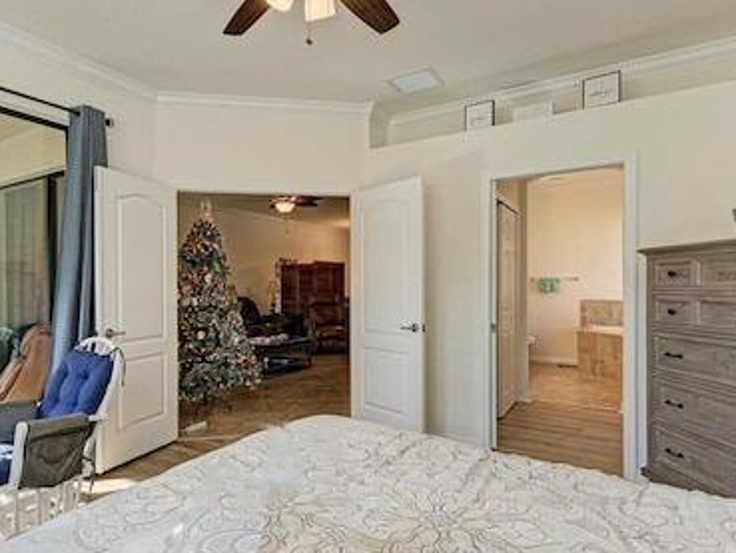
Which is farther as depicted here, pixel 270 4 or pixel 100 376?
pixel 100 376

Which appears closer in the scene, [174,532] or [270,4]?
[174,532]

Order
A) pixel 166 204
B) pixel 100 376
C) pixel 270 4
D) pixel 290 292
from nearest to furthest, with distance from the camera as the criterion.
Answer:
pixel 270 4 < pixel 100 376 < pixel 166 204 < pixel 290 292

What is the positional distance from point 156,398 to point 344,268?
6.18 meters

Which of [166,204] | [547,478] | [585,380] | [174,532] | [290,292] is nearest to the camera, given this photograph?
[174,532]

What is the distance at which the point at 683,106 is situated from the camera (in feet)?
11.3

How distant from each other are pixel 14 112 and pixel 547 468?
11.3 feet

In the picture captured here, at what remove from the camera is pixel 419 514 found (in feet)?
4.32

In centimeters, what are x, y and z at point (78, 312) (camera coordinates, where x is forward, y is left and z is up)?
(304, 199, -25)

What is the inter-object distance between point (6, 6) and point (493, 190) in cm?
345

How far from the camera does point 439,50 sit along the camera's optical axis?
3397 millimetres

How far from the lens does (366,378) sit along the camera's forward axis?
4.14 metres

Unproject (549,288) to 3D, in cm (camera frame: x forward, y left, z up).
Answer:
(835, -274, -20)

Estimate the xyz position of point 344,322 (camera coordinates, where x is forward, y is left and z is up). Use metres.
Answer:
(8.93, 0.53, -0.84)

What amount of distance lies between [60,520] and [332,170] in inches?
136

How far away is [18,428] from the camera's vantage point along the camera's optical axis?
1.92 meters

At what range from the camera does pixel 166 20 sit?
8.89 ft

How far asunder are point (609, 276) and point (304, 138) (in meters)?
5.70

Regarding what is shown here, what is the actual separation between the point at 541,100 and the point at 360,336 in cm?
233

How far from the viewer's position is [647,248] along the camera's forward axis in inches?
135

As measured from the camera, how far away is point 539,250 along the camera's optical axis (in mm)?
8485

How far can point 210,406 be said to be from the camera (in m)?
4.98

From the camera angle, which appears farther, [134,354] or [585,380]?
[585,380]
